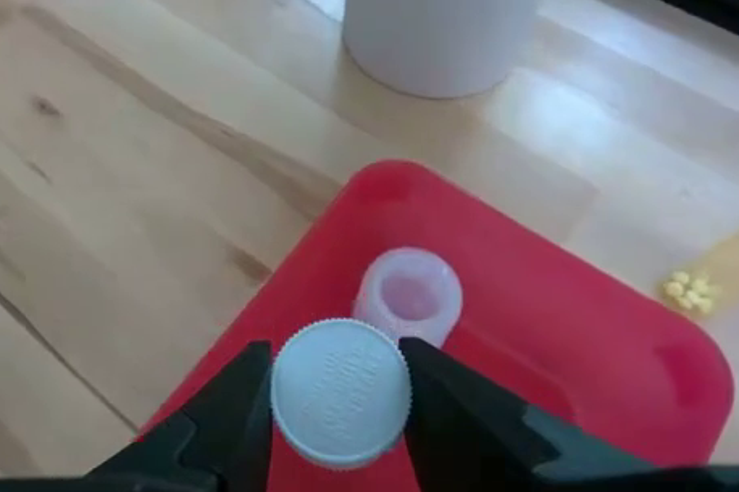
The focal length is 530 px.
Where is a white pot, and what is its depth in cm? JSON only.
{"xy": [436, 41], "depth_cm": 23.9}
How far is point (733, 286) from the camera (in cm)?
20.2
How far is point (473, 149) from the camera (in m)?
0.255
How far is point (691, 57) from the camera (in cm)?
27.6
